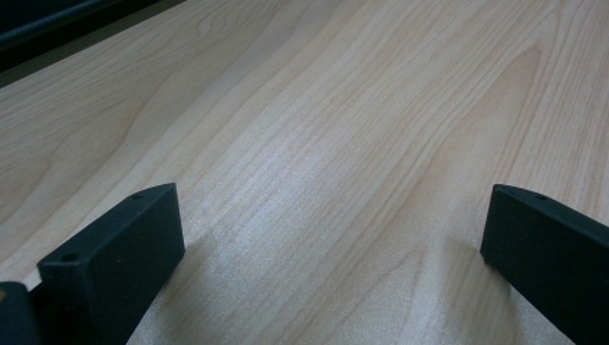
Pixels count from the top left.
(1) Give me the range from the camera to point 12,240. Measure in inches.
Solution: About 4.1 in
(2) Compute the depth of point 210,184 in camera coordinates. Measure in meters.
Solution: About 0.117 m
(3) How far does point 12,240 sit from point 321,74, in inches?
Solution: About 5.4 in
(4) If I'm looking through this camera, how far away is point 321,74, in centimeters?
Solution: About 15.3 cm
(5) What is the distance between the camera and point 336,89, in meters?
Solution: About 0.146 m
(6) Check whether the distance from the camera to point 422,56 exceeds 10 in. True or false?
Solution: False
